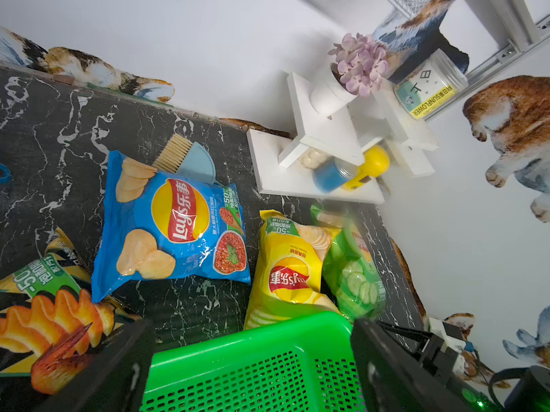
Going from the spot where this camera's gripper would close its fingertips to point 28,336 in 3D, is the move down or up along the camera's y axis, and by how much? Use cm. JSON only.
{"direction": "down", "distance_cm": 5.6}

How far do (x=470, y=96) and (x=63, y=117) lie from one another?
34.42 inches

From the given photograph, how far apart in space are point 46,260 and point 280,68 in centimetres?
45.8

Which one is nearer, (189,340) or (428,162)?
(189,340)

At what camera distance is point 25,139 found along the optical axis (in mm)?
279

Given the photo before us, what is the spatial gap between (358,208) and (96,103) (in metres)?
0.645

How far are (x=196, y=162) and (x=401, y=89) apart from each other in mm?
423

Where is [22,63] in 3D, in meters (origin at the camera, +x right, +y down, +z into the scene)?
(-0.397, -0.210, 0.322)

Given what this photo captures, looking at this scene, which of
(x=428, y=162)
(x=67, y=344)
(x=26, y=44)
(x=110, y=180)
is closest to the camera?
(x=67, y=344)

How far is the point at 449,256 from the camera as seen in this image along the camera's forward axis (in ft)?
2.135

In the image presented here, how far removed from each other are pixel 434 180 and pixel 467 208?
10.0cm

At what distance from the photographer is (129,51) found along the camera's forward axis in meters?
0.351

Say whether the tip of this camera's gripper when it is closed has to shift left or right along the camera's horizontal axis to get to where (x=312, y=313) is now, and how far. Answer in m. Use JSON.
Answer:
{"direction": "right", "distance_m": 0.061}

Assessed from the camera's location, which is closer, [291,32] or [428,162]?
[291,32]

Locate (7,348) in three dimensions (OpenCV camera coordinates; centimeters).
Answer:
(-21.8, 10.9, 17.0)

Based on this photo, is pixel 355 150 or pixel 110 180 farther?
pixel 355 150

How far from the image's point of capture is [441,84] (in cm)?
43.0

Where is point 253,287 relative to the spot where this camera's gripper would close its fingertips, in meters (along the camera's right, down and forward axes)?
(-0.028, 0.075, 0.277)

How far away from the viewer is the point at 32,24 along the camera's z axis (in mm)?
285

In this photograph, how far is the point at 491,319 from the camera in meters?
0.585

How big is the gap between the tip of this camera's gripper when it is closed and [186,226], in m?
0.216

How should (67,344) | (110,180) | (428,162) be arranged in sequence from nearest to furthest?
(67,344) → (110,180) → (428,162)

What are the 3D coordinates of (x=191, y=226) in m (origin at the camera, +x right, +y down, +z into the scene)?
(-0.109, 0.024, 0.289)

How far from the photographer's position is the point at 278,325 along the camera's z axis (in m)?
0.288

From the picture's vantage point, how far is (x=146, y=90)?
16.46 inches

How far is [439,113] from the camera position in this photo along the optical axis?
2.210ft

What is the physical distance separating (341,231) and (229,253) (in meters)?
0.238
